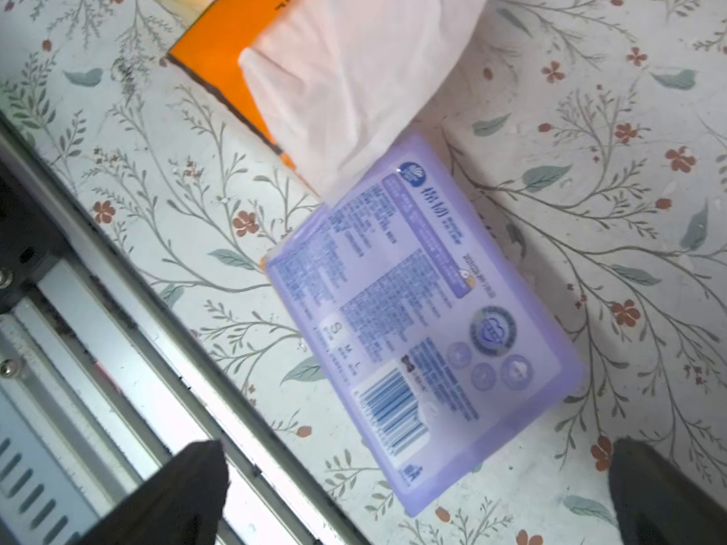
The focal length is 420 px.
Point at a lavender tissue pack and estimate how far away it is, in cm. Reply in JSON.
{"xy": [445, 353], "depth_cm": 19.1}
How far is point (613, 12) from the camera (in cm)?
28.1
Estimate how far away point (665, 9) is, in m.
0.280
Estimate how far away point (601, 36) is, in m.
0.278
